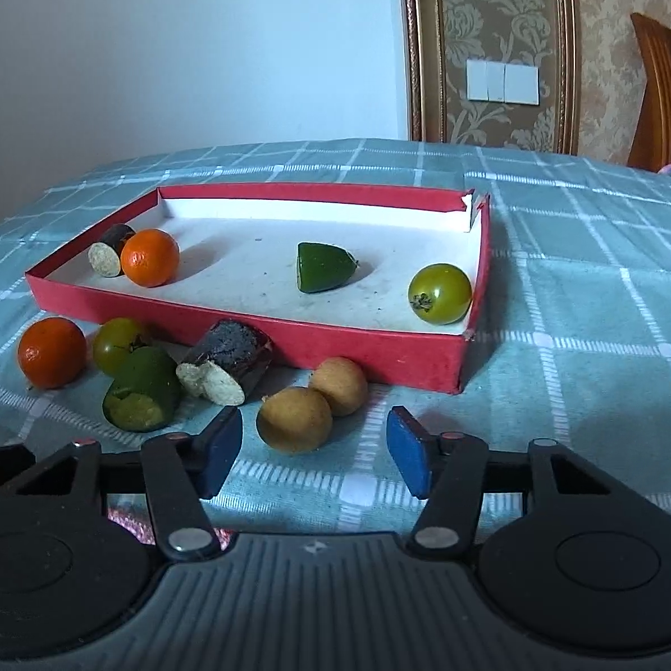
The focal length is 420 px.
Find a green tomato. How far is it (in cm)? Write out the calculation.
Pixel: (438, 289)
Edges: (439, 263), (439, 324)
Apparent span = 324 - 263 = 61 px
Actual span: about 3.3 cm
Depth = focal length * actual span / apparent span = 420 * 3.3 / 61 = 22.7 cm
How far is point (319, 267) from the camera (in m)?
0.255
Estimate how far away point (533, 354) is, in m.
0.203
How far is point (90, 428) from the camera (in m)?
0.184
